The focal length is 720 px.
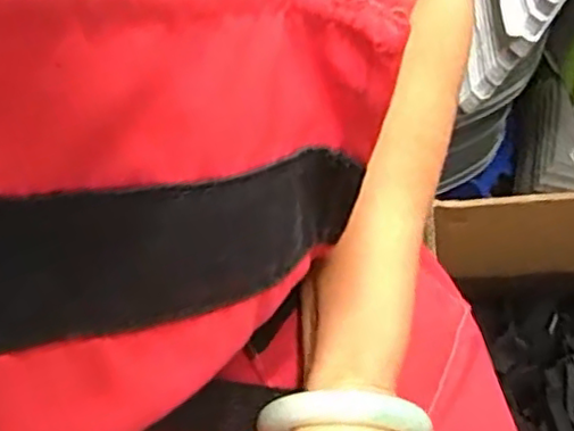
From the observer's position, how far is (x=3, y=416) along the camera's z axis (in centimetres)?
19.3

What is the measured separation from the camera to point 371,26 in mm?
211

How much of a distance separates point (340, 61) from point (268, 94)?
2.5 cm

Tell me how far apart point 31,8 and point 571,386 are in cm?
76.3

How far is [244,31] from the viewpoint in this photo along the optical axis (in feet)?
0.646

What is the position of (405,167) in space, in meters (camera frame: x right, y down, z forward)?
(0.052, -0.020, 0.322)

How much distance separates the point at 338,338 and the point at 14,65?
158 millimetres

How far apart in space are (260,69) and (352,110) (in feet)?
0.122

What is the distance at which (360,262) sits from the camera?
29.4 centimetres

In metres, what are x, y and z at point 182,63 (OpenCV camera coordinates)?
(-0.026, -0.037, 0.189)

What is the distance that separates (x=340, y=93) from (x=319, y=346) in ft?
0.345

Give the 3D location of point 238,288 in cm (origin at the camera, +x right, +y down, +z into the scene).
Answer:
(-1.5, 2.4, 22.8)

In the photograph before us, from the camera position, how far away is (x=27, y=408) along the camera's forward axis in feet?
0.643

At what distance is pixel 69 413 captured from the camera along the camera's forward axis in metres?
0.201

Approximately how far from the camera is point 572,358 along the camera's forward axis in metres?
0.804

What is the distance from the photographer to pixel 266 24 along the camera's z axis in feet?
0.659

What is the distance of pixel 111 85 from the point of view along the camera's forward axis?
180mm
